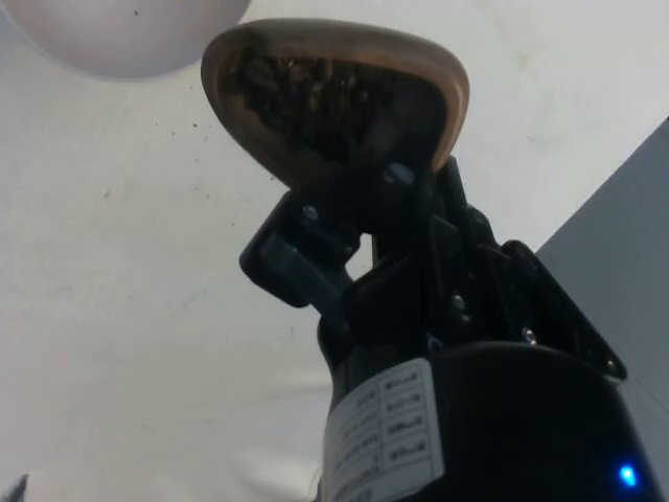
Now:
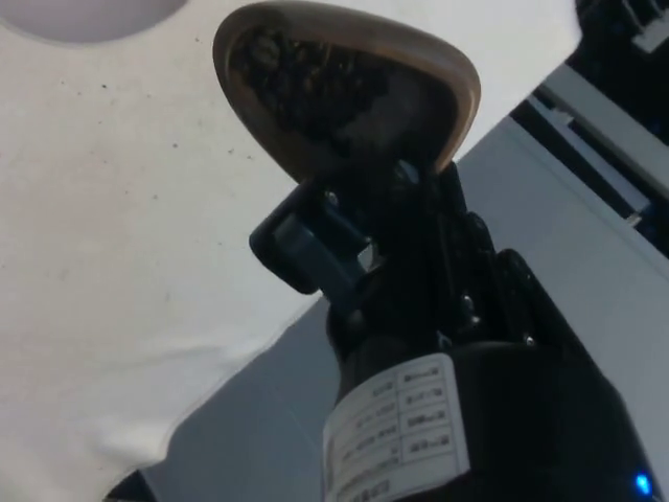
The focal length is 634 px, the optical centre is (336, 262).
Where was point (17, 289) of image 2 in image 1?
[146, 317]
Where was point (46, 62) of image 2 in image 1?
[138, 105]
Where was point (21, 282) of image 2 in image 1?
[149, 311]
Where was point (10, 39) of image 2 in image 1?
[103, 86]
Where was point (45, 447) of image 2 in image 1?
[196, 473]
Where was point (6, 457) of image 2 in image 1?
[160, 481]
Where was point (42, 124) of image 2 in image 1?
[144, 163]
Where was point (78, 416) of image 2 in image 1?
[224, 445]
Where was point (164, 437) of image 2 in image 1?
[314, 475]
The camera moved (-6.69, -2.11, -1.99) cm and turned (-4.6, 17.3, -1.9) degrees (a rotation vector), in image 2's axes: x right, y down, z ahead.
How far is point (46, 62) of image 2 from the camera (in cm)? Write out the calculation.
Match in image 1: (138, 105)
Lens distortion: small
Corrected for the turn = (138, 105) rotated by (4.6, -17.3, 1.9) degrees = (-104, 8)
Parallax in x = -104 - 46 = -150 px
Pixels from centre = -104 - 336 = -440 px
Depth = (focal length × move right - pixels from centre × move ahead) / parallax = (634 × (-6.69) - (-440) × (-1.99)) / (-150) = (-4241.46 - 875.6) / (-150) = -5117.06 / (-150) = 34.1 cm
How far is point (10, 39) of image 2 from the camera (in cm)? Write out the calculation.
Match in image 1: (103, 86)
Lens distortion: small
Corrected for the turn = (103, 86) rotated by (4.6, -17.3, 1.9) degrees = (-153, -22)
Parallax in x = -153 - 10 = -163 px
Pixels from centre = -153 - 336 = -489 px
Depth = (focal length × move right - pixels from centre × move ahead) / parallax = (634 × (-6.69) - (-489) × (-1.99)) / (-163) = (-4241.46 - 973.11) / (-163) = -5214.57 / (-163) = 32.0 cm
